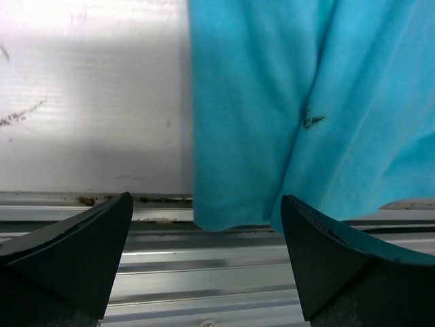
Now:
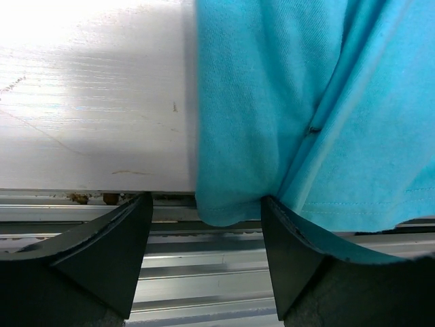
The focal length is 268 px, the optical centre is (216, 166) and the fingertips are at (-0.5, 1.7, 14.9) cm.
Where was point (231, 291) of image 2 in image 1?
[222, 286]
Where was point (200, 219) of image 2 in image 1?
[194, 218]
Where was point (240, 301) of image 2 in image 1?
[231, 295]
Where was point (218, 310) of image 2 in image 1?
[210, 303]
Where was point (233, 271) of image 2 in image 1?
[225, 266]
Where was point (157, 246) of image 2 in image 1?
[153, 243]
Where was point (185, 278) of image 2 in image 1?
[179, 273]
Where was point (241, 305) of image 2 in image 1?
[231, 299]
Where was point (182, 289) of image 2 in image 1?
[176, 283]
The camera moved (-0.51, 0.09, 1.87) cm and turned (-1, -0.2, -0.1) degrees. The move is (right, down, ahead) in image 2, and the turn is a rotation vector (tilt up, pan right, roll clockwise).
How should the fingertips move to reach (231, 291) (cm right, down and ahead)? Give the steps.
Match in image 1: (222, 286)
Lens distortion: small
Without the rotation = (222, 286) rotated by (1, 0.2, 0.1) degrees = (223, 280)
Disparity in y = 280 - 291 = -11 px
Pixels from centre = 280 - 166 = 114 px
Depth = (focal length × move down - pixels from centre × move ahead) / disparity = (268 × 0.09 - 114 × 1.87) / (-11) = (24.12 - 213.18) / (-11) = -189.06 / (-11) = 17.2 cm
Right of the camera = (x - centre x) × depth / focal length = (231 - 216) × 17.2 / 268 = 1.0 cm
Down from the camera = (y - centre y) × depth / focal length = (291 - 166) × 17.2 / 268 = 8.0 cm
Offset = (right, down, depth) - fingertips = (1.0, 8.0, 17.2) - (-0.5, 1.7, 14.9) = (1.5, 6.3, 2.3) cm
Is that point where the fingertips would close? no
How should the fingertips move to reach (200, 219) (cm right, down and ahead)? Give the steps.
Match in image 1: (194, 218)
Lens distortion: small
Without the rotation = (194, 218) rotated by (1, 0.2, 0.1) degrees = (195, 213)
Disparity in y = 213 - 219 = -6 px, too small to triangulate
Estimated depth ≈ 14.1 cm
Right of the camera = (x - centre x) × depth / focal length = (200 - 216) × 14.1 / 268 = -0.8 cm
Down from the camera = (y - centre y) × depth / focal length = (219 - 166) × 14.1 / 268 = 2.8 cm
Offset = (right, down, depth) - fingertips = (-0.8, 2.8, 14.1) - (-0.5, 1.7, 14.9) = (-0.3, 1.1, -0.8) cm
Is that point where the fingertips would close? yes
